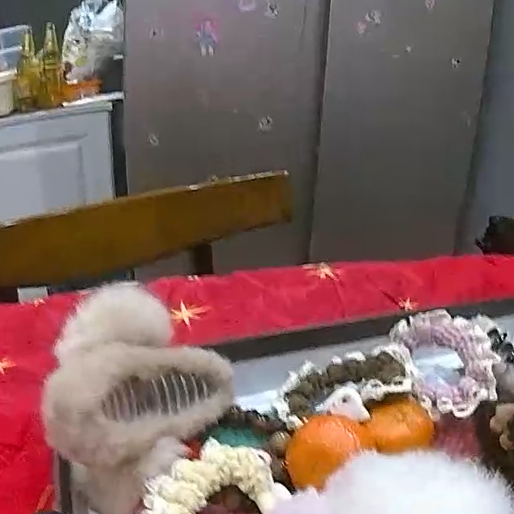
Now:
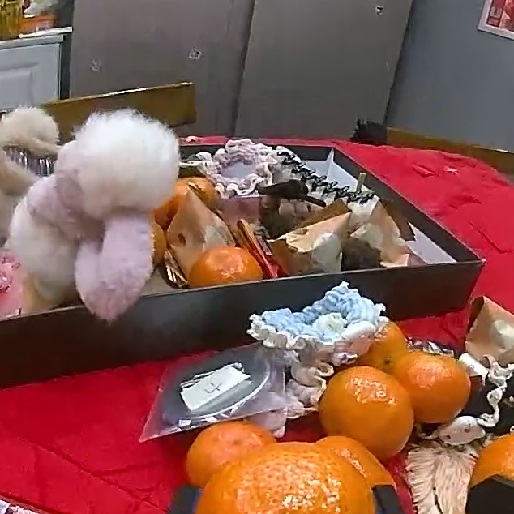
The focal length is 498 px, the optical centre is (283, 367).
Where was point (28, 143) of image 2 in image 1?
[135, 367]
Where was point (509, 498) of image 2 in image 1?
moved
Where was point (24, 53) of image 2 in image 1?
[70, 123]
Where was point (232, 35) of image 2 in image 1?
[304, 99]
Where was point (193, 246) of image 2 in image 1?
out of view
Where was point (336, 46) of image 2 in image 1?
[416, 106]
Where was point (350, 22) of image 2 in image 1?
[428, 78]
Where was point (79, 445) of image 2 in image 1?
out of view
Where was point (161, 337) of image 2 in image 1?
out of view
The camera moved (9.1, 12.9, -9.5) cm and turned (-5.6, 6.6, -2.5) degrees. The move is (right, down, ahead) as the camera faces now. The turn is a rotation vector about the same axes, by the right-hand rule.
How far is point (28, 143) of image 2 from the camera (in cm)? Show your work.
In image 1: (135, 367)
Lens distortion: too large to triangulate
Estimated depth ≈ 27.8 cm
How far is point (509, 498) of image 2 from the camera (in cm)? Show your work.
In image 1: it moved, so can't triangulate
Estimated depth ≈ 12.3 cm
